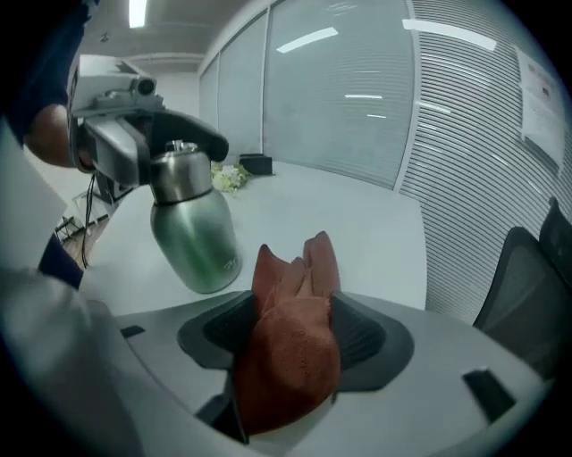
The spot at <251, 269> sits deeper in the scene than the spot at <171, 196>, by 0.084 meters.
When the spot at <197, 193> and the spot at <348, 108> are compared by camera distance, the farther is the spot at <348, 108>.
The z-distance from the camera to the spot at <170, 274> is 0.147 meters.
